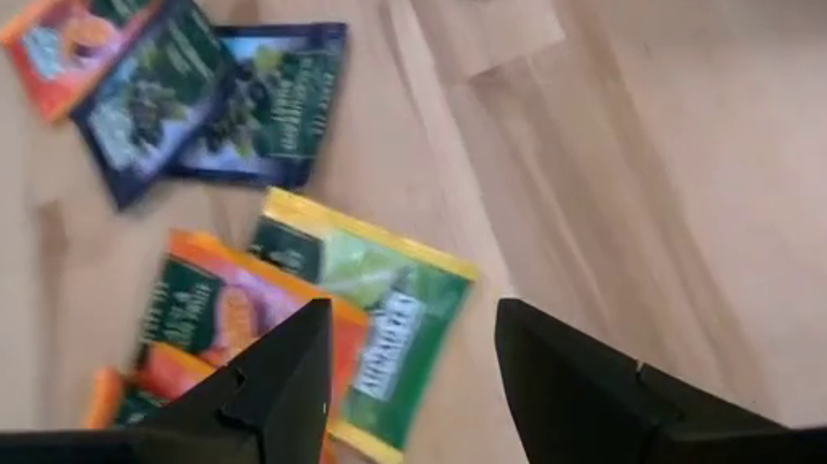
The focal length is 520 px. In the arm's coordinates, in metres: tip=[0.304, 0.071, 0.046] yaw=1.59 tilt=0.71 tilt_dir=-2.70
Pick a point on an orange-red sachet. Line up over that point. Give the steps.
Orange-red sachet: at (222, 317)
Going straight down, the gripper lands at: (469, 335)
Gap right in the image ~ -0.079 m
Gap up in the image ~ 0.007 m
Image right, in the arm's axes = (cos(yaw), sin(yaw)) = (cos(1.59), sin(1.59)) = (-0.019, 1.000)
Image up, in the arm's axes = (-sin(yaw), cos(yaw)) = (-1.000, -0.019)
Move = gap right * image right + gap up * image up = -0.079 * (-0.019, 1.000) + 0.007 * (-1.000, -0.019) = (-0.005, -0.079) m
Target = tip + move = (0.304, 0.071) + (-0.005, -0.079) = (0.299, -0.008) m
Distance to move = sqrt((-0.005)**2 + (-0.079)**2) = 0.079 m
Lined up to begin with (within 0.02 m)? 0.079 >= 0.02, so no
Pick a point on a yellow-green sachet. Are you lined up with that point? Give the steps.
Yellow-green sachet: at (381, 312)
Going straight down, the gripper lands at: (469, 335)
Gap right in the image ~ -0.026 m
Gap up in the image ~ 0.006 m
Image right, in the arm's axes = (cos(yaw), sin(yaw)) = (cos(1.59), sin(1.59)) = (-0.019, 1.000)
Image up, in the arm's axes = (-sin(yaw), cos(yaw)) = (-1.000, -0.019)
Move = gap right * image right + gap up * image up = -0.026 * (-0.019, 1.000) + 0.006 * (-1.000, -0.019) = (-0.006, -0.026) m
Target = tip + move = (0.304, 0.071) + (-0.006, -0.026) = (0.298, 0.045) m
Distance to move = sqrt((-0.006)**2 + (-0.026)**2) = 0.027 m
Lined up (within 0.02 m)? 0.027 >= 0.02, so no
